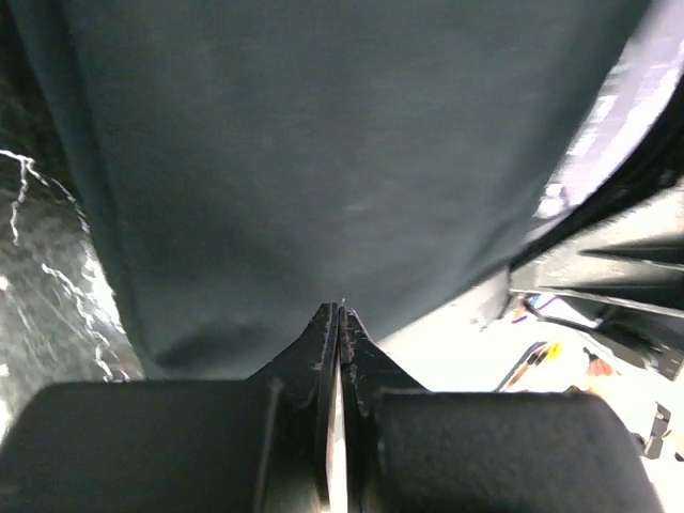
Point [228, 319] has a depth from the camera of 15 centimetres.
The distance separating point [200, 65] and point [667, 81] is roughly 38 centimetres.
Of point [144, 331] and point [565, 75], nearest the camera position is point [144, 331].
